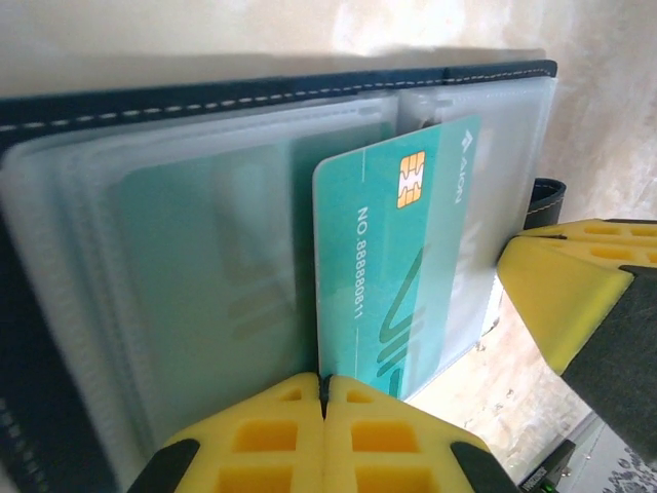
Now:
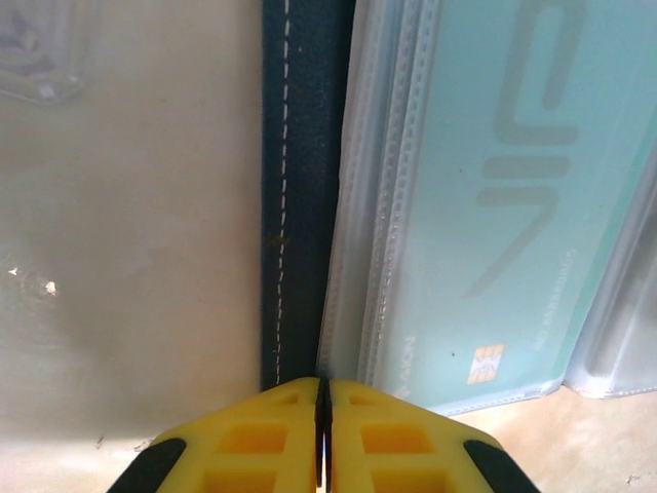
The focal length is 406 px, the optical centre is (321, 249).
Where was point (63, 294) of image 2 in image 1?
out of view
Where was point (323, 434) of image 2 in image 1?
on the gripper
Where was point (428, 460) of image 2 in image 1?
on the gripper
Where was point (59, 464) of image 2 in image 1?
out of view
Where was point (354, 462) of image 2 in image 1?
on the gripper
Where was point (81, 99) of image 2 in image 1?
out of view
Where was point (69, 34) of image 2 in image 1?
out of view
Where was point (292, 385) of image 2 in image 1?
on the gripper
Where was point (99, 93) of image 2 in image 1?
out of view
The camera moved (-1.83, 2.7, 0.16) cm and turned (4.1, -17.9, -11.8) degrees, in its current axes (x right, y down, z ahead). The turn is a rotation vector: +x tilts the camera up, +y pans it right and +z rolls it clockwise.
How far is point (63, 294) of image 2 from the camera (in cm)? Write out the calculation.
Match in image 1: out of view, so can't triangulate
Depth by eye ≈ 7.1 cm
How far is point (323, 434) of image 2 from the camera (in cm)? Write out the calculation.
Match in image 1: it moves with the camera, so can't triangulate
Depth by eye ≈ 8.2 cm
